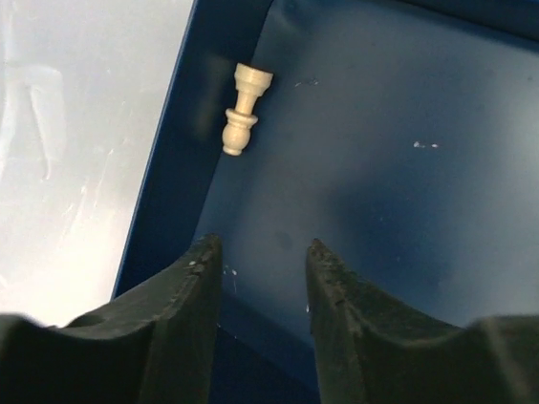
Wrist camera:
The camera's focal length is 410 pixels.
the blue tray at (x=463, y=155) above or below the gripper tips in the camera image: Above
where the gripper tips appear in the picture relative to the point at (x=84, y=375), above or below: Above
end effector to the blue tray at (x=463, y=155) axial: 3.7 centimetres
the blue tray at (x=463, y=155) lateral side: Right
